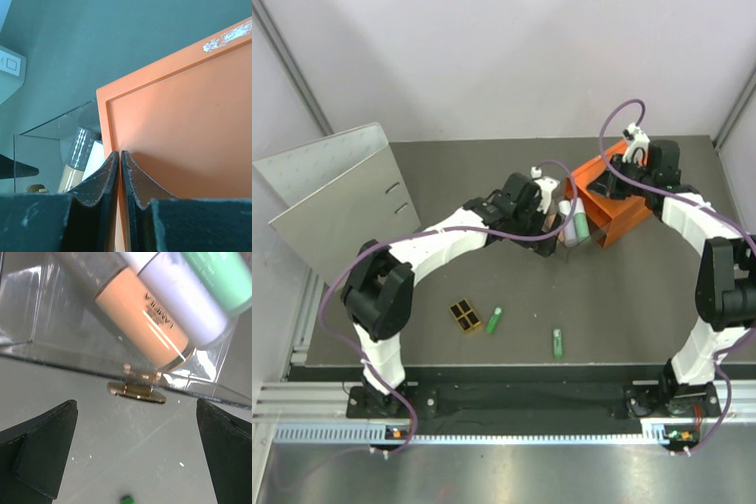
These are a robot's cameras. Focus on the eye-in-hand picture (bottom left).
Q1. Is the small gold handle at (x=137, y=391) positioned less than 0.04 m from the arm's fingertips? Return a boolean.
A1. True

